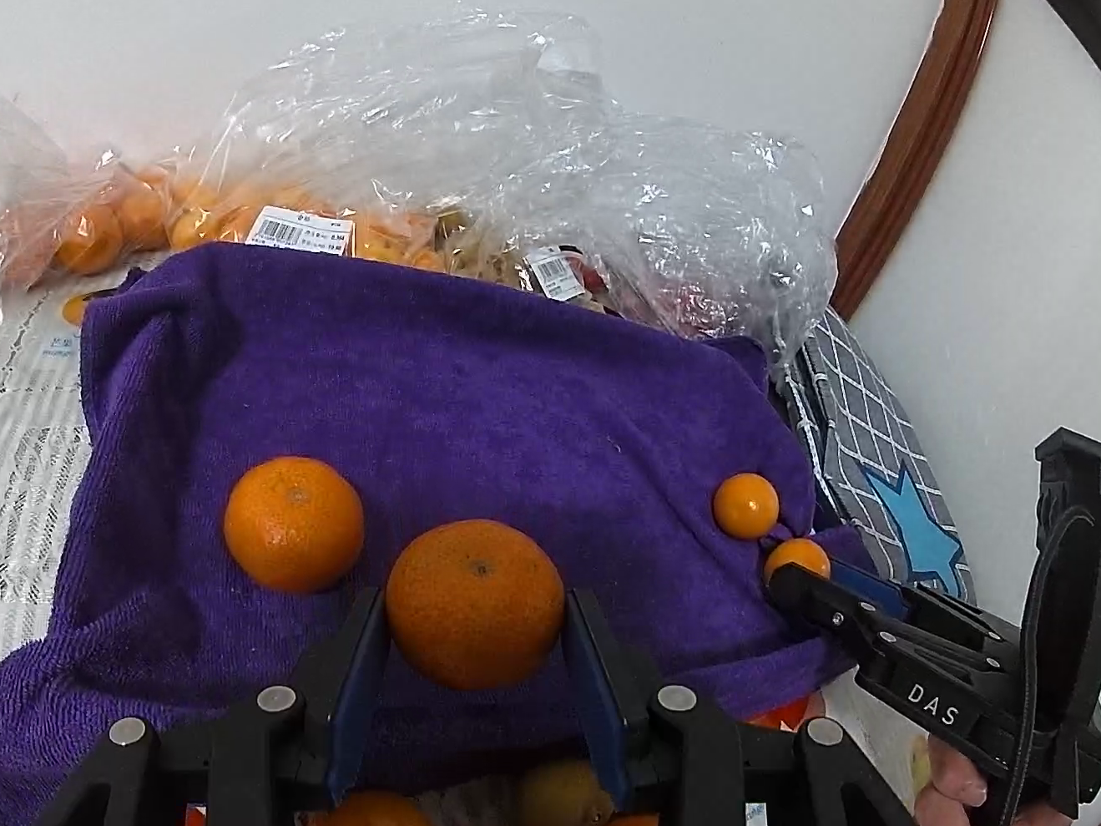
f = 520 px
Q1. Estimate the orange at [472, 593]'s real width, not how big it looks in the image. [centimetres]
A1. 3.9

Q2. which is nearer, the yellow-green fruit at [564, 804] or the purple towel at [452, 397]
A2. yellow-green fruit

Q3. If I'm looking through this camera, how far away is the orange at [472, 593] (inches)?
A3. 4.1

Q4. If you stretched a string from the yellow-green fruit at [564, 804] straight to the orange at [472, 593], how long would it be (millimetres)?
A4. 63

